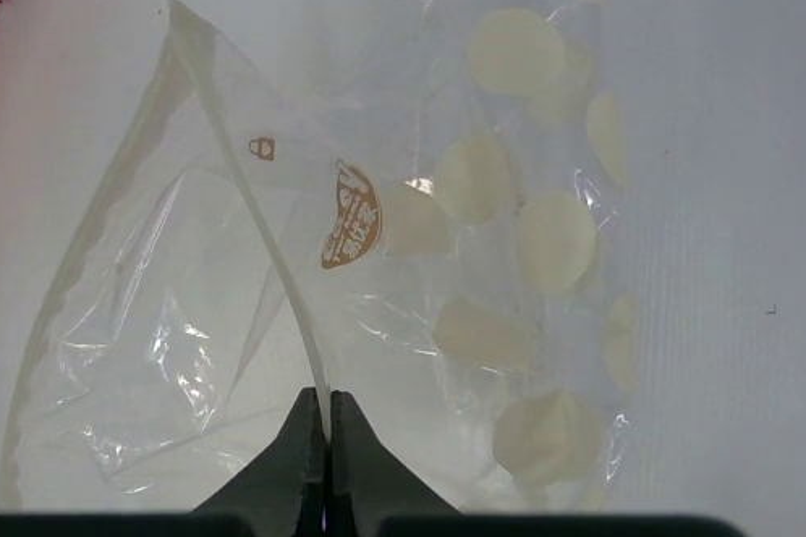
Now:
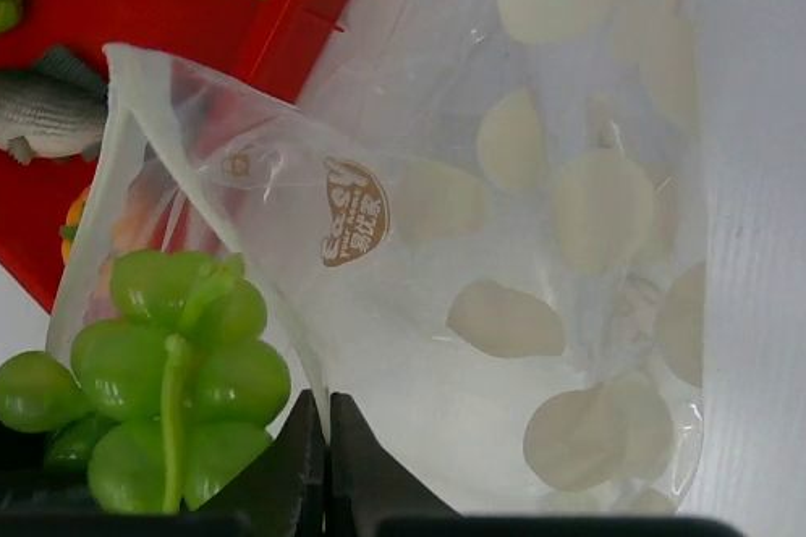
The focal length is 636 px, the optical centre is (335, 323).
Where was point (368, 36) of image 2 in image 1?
[31, 6]
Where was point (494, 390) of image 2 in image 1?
[213, 330]
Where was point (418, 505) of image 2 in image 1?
on the gripper
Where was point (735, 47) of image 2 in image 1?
out of view
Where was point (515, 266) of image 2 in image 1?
[207, 205]
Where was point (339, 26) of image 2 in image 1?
out of view
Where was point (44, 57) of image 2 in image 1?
out of view
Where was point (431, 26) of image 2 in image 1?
out of view
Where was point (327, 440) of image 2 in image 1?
on the gripper
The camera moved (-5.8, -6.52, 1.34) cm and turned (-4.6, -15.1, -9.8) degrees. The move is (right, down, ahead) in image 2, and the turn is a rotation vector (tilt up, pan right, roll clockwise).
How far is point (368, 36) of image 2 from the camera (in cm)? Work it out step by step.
Match in image 1: (31, 6)
Lens distortion: small
Without the rotation = (31, 6) rotated by (4.6, 15.1, 9.8) degrees = (267, -66)
Shift in y = -66 - 36 = -102 px
Pixels from centre = -66 - 323 = -389 px
Depth = (focal length · move down - pixels from centre · move ahead) / shift = (636 · (-6.52) - (-389) · 1.34) / (-102) = (-4146.72 - (-521.26)) / (-102) = -3625.46 / (-102) = 35.5 cm
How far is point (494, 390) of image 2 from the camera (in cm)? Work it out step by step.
Match in image 1: (213, 330)
Lens distortion: small
Without the rotation = (213, 330) rotated by (4.6, 15.1, 9.8) degrees = (386, 273)
Shift in y = 273 - 390 = -117 px
Pixels from centre = 273 - 323 = -50 px
Depth = (focal length · move down - pixels from centre · move ahead) / shift = (636 · (-6.52) - (-50) · 1.34) / (-117) = (-4146.72 - (-67)) / (-117) = -4079.72 / (-117) = 34.9 cm
